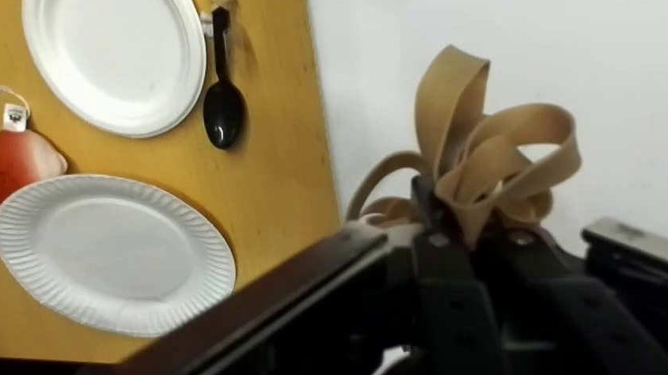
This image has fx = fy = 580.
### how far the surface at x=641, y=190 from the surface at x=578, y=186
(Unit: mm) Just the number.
27

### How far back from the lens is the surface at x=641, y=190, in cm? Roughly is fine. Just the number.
27

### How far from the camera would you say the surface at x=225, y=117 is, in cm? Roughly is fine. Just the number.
49

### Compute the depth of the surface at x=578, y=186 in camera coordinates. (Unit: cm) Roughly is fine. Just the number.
27

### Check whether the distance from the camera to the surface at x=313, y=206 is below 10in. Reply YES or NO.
NO

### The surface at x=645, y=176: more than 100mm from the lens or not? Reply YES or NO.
YES

